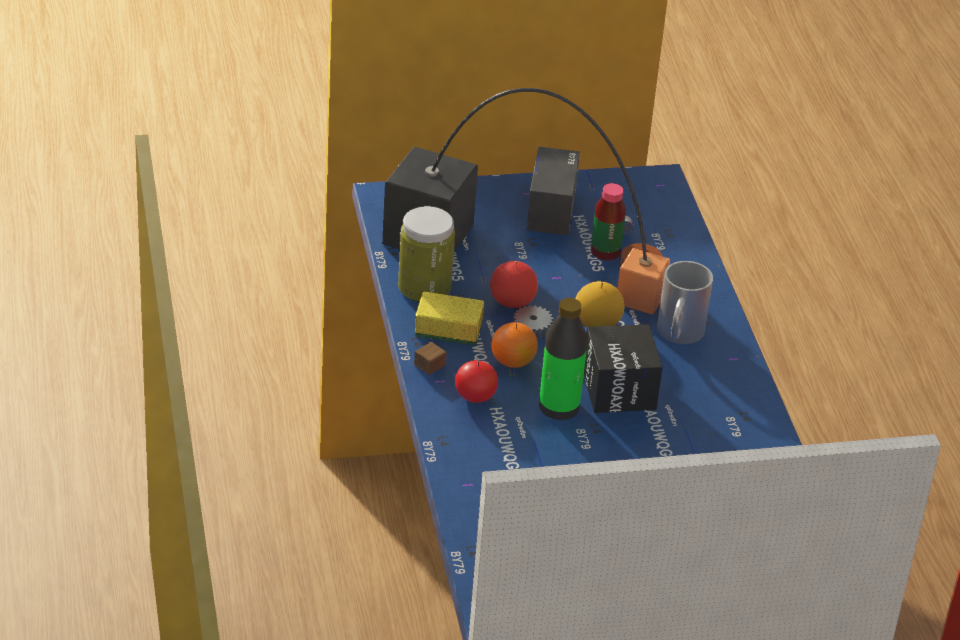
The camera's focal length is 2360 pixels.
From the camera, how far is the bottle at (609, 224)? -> 3.55 metres
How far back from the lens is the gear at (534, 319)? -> 3.45 metres
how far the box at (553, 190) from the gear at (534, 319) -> 0.25 metres
